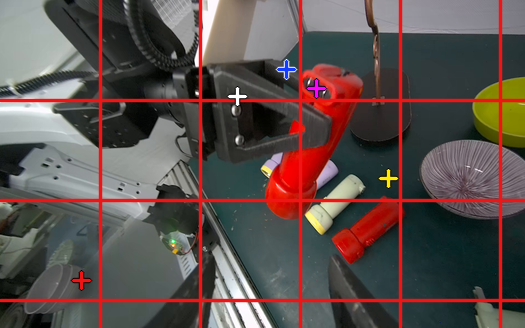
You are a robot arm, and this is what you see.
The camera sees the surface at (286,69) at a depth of 15.5 cm.
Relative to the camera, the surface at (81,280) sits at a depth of 59.0 cm.
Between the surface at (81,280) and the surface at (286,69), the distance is 82.1 cm.
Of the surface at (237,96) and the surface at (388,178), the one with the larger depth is the surface at (388,178).
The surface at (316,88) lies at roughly 11.2 cm from the camera.
